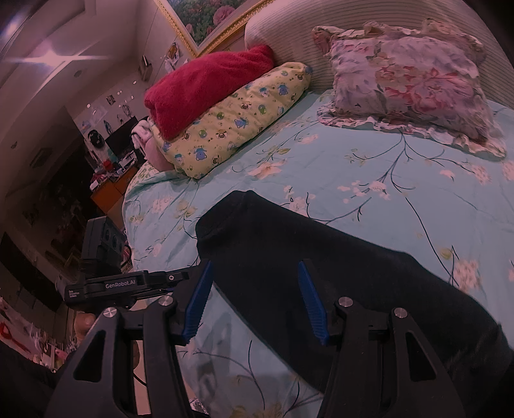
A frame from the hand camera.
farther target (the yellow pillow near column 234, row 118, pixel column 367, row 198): the yellow pillow near column 234, row 118
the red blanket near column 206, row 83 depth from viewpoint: 45.3 centimetres
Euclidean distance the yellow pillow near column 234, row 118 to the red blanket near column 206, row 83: 13.8 centimetres
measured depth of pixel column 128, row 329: 6.1 centimetres
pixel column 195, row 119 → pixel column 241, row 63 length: 23.7 centimetres
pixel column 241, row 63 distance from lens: 48.4 centimetres
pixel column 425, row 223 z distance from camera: 17.1 centimetres
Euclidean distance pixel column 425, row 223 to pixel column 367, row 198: 9.1 centimetres
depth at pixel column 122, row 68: 172.5 centimetres
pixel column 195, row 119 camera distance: 48.8 centimetres
